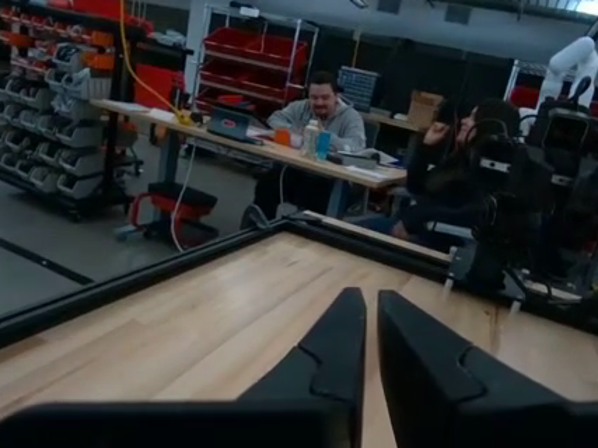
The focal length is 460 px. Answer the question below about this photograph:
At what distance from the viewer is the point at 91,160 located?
3.127 metres

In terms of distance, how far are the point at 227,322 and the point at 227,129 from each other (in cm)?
204.0

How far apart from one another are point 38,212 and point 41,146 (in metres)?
0.438

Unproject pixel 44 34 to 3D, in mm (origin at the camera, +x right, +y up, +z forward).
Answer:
(-1607, 1200, 2991)

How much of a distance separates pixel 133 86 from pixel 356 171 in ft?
5.188

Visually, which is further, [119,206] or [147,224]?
[119,206]

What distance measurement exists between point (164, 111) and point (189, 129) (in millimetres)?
432

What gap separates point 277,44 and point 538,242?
195.11 inches

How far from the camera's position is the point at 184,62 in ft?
10.623

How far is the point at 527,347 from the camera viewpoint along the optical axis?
0.574 metres

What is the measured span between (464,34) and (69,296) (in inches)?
208.88

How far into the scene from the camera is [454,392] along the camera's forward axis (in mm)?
59

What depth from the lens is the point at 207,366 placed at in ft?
1.337

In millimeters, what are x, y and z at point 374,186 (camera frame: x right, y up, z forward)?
(355, 172, 2098)

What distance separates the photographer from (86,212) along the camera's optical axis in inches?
125.29

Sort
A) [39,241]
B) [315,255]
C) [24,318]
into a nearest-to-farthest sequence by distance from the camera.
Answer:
[24,318] → [315,255] → [39,241]

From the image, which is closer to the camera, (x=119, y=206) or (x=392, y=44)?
(x=119, y=206)

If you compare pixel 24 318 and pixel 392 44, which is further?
pixel 392 44

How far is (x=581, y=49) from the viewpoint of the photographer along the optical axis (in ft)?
6.937

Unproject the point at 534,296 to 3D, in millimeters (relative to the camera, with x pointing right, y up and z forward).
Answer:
(376, -115, 695)

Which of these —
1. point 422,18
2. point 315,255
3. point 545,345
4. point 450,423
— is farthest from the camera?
point 422,18

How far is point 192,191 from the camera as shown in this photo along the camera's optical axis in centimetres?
306.8

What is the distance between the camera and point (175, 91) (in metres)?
2.882
